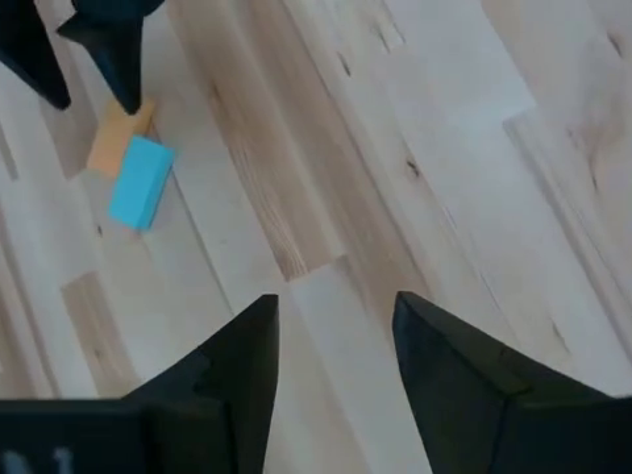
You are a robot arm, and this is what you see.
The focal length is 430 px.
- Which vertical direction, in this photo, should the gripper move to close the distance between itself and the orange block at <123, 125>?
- up
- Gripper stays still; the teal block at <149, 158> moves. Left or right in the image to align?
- right
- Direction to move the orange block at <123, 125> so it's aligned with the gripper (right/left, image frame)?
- right
